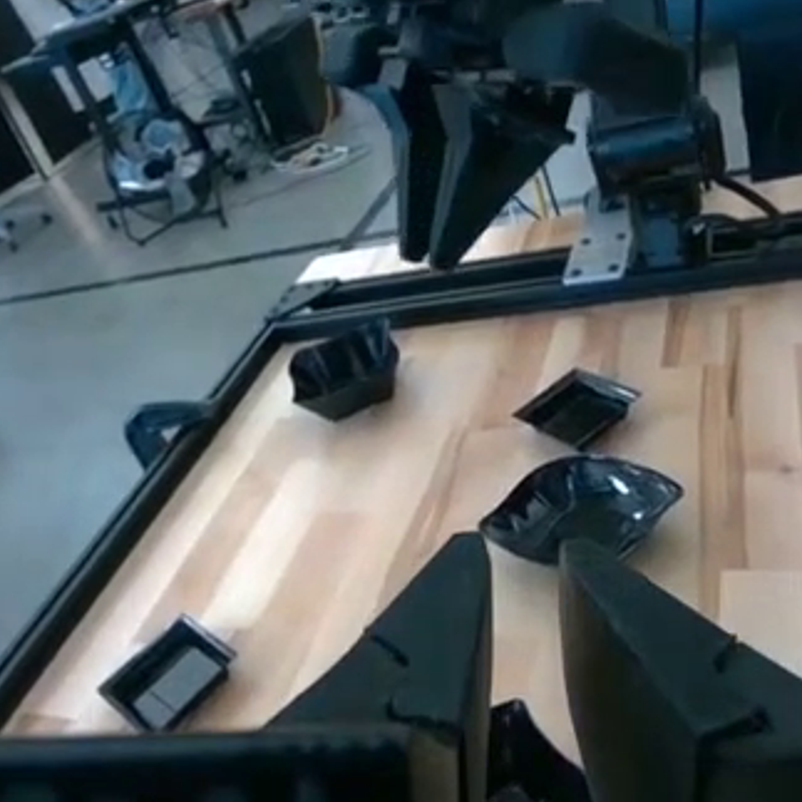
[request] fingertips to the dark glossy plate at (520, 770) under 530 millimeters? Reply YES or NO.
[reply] YES
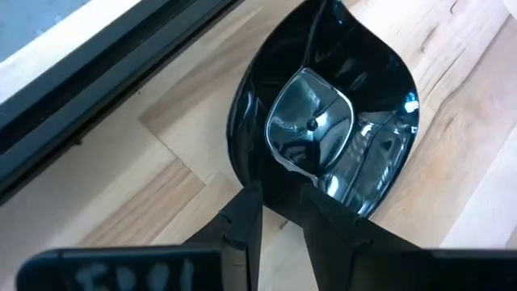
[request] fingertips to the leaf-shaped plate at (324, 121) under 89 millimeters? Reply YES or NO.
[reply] YES
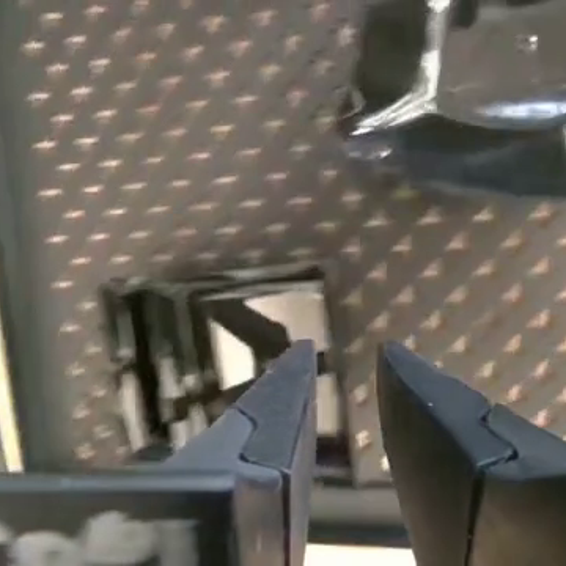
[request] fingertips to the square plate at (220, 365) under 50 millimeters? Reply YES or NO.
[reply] NO
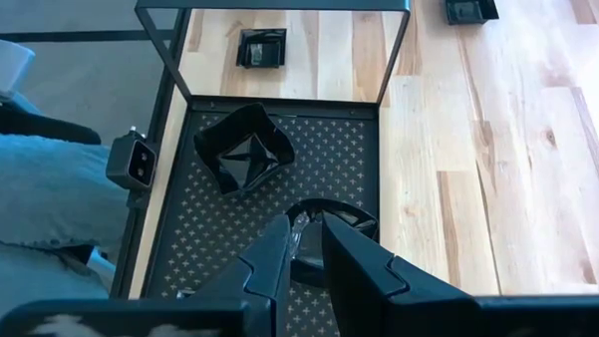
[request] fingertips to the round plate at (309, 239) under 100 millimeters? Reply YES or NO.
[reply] NO
